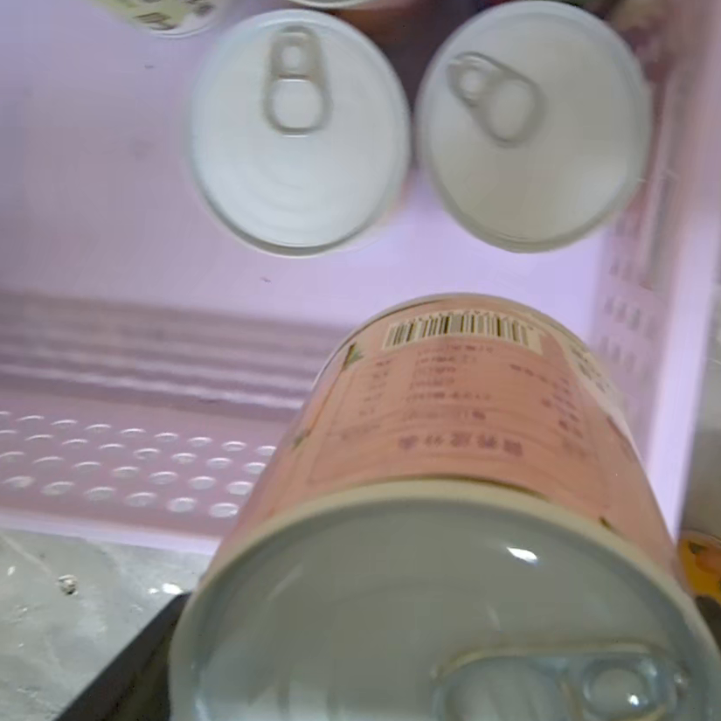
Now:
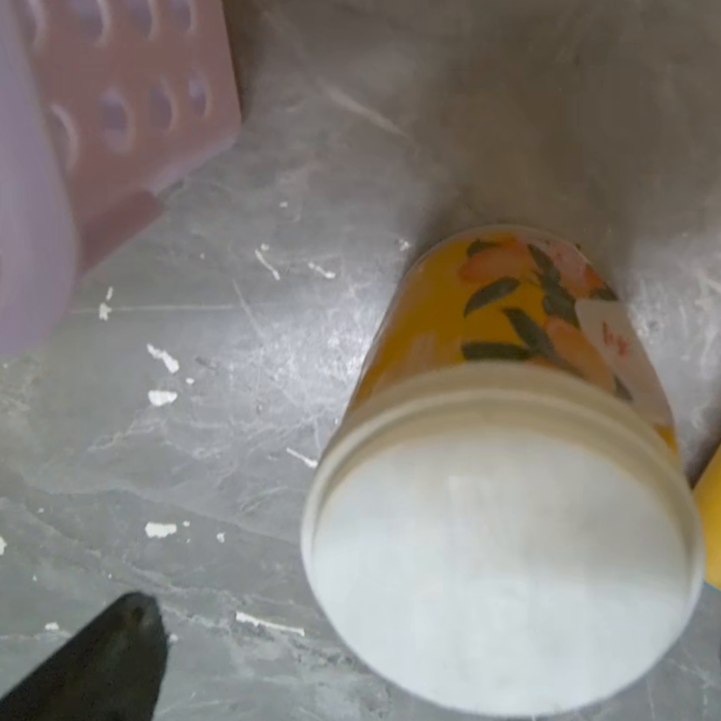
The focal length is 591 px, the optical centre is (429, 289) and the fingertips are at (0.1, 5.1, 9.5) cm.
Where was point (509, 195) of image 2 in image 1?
[700, 515]
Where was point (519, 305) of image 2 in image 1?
out of view
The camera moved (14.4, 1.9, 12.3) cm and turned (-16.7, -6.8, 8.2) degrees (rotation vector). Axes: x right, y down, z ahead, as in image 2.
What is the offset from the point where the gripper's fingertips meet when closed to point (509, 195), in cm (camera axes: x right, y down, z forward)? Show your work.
In image 1: (700, 515)
Lens distortion: small
Corrected for the turn = (700, 515) rotated by (16.7, 6.8, -8.2) degrees = (790, 296)
Shift in x = 790 − 509 = 281 px
Pixels from centre = 790 − 429 = 361 px
Depth = (focal length × move right − pixels from centre × move ahead) / shift = (591 × 14.4 − 361 × 12.3) / 281 = (8510.4 − 4440.3) / 281 = 4070.1 / 281 = 14.5 cm
Right of the camera ≈ 1.9 cm
Down from the camera ≈ -2.1 cm
From the fingertips = (right, down, depth) − fingertips = (1.9, -2.1, 14.5) − (0.1, 5.1, 9.5) = (1.8, -7.2, 5.0) cm
Between the fingers? no
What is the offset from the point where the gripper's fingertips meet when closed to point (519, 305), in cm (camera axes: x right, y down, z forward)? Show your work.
In image 1: out of view, so can't triangulate
Depth ≈ 10.7 cm
Right of the camera = (x − centre x) × depth / focal length = (519 − 429) × 10.7 / 591 = 1.6 cm
Down from the camera = (y − centre y) × depth / focal length = (305 − 289) × 10.7 / 591 = 0.3 cm
From the fingertips = (right, down, depth) − fingertips = (1.6, 0.3, 10.7) − (0.1, 5.1, 9.5) = (1.5, -4.8, 1.2) cm
Between the fingers? no
